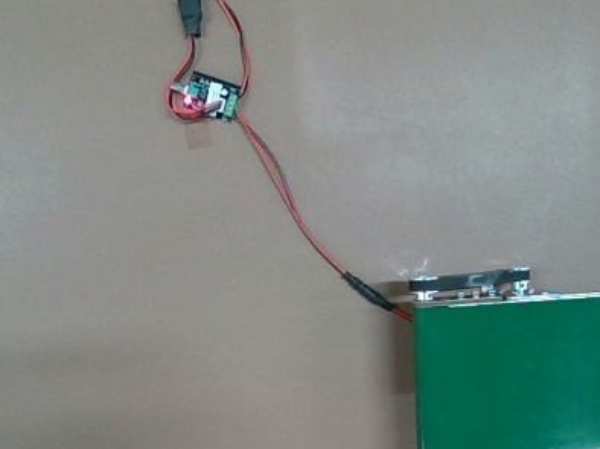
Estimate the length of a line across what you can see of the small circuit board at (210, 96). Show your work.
Physical size ~ 5.0 cm
Edges: (185, 88), (234, 105)
Apparent size = sqrt((234 - 185)**2 + (105 - 88)**2) = 52 px
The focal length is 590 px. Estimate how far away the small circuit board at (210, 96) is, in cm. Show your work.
Depth = focal length * physical size / apparent size = 590 * 5.0 / 52 = 56.7 cm
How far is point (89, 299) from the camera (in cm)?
60.0
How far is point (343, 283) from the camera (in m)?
0.60
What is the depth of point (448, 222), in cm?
59.3
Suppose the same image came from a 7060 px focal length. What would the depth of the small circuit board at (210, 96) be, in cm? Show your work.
Depth = focal length * physical size / apparent size = 7060 * 5.0 / 52 = 678.8 cm
